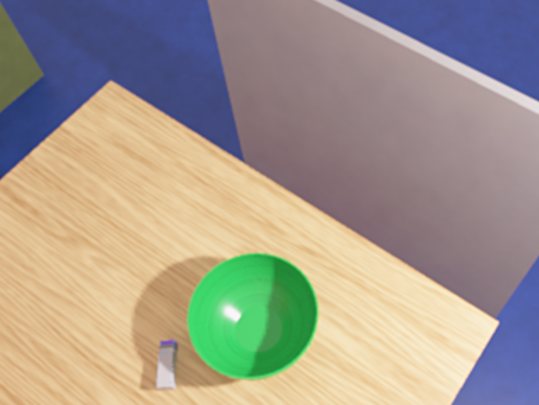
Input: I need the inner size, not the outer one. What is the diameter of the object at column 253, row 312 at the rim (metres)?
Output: 0.182 metres
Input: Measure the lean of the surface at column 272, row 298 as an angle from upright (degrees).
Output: 56°
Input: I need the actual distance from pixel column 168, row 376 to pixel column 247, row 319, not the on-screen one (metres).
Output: 0.142 metres
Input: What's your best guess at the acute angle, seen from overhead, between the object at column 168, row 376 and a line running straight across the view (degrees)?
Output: 90°
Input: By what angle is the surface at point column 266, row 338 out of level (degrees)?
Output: 0°
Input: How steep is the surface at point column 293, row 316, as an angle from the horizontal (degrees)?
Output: 37°
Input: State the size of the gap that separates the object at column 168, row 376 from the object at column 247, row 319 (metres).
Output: 0.043 metres
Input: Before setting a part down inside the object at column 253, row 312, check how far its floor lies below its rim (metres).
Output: 0.074 metres
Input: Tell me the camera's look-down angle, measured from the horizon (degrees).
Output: 61°
